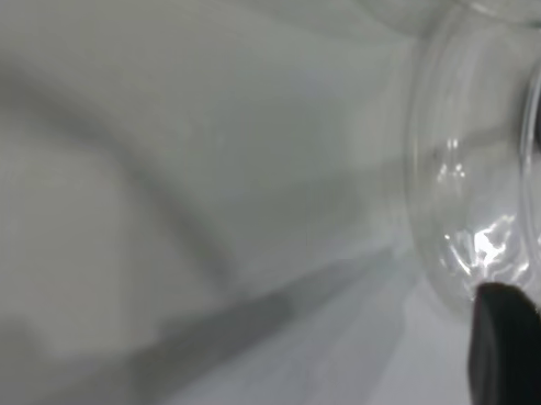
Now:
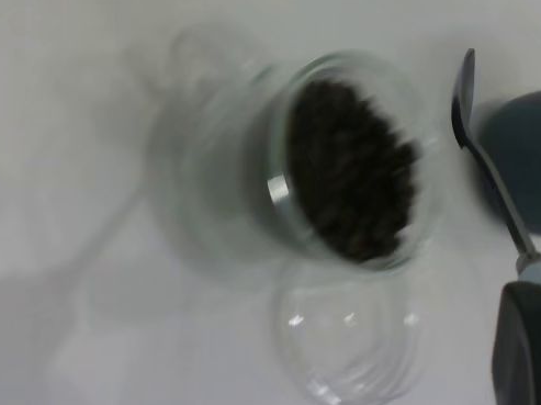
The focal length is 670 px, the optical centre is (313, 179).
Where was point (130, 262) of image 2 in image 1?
out of view
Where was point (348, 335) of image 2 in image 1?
[512, 162]
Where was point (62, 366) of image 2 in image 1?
[36, 0]
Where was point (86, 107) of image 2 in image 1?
out of view
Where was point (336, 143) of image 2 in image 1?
out of view
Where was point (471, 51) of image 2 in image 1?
out of view
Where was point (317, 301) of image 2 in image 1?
[485, 87]
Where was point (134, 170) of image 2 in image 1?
out of view
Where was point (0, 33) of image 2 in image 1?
out of view
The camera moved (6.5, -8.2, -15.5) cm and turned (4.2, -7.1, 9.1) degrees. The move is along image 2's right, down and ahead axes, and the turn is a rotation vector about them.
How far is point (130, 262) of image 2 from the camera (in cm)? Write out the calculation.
In image 1: out of view, so can't triangulate
Depth by eye ≈ 27.7 cm
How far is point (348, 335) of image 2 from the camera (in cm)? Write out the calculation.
In image 1: (512, 162)
Lens distortion: small
Corrected for the turn = (512, 162) rotated by (-4.2, 7.1, -9.1) degrees = (604, 172)
Parallax in x = 604 - 348 = 256 px
Pixels from centre = 604 - 313 = 291 px
Depth = (focal length · move right - pixels from centre · move ahead) / parallax = (670 · 6.5 - 291 · (-15.5)) / 256 = (4355 - (-4510.5)) / 256 = 8865.5 / 256 = 34.6 cm
